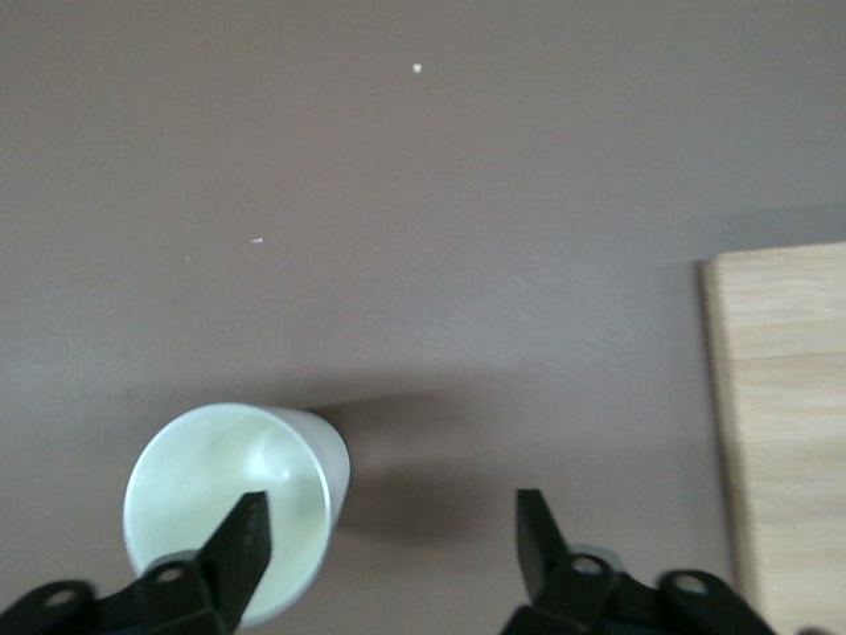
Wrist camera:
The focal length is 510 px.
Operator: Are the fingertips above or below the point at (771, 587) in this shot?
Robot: above
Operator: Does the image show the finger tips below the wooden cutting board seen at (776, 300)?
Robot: yes
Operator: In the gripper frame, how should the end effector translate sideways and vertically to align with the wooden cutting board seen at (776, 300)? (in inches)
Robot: right 6.9 in and up 2.3 in
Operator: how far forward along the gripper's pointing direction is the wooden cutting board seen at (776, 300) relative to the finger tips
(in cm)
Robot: 7.8 cm
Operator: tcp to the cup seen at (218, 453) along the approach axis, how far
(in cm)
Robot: 6.1 cm
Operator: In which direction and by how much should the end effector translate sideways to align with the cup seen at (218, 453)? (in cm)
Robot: left 8.0 cm
